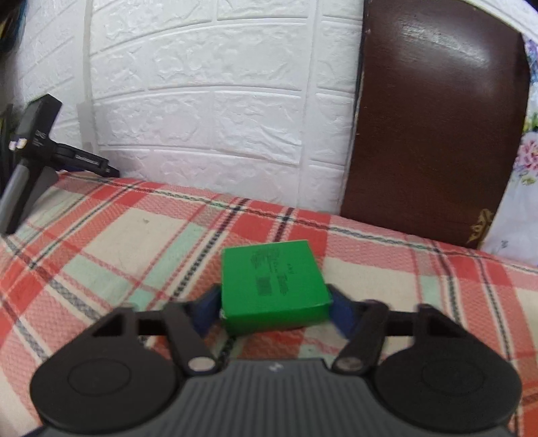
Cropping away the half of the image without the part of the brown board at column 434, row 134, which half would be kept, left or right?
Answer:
right
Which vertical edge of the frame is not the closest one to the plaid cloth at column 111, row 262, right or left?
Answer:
right
